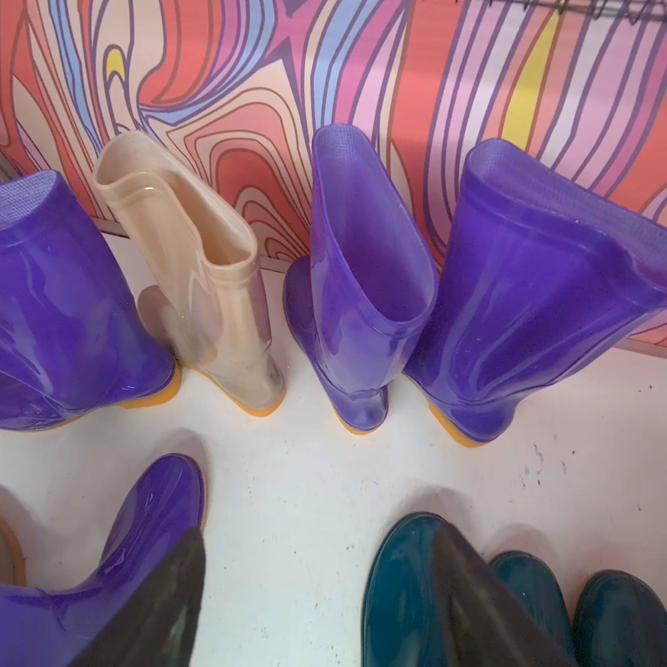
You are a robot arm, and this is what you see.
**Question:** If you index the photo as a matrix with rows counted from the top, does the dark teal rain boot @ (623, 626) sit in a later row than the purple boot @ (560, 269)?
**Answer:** yes

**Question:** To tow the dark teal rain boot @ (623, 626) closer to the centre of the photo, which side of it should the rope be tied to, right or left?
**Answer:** left

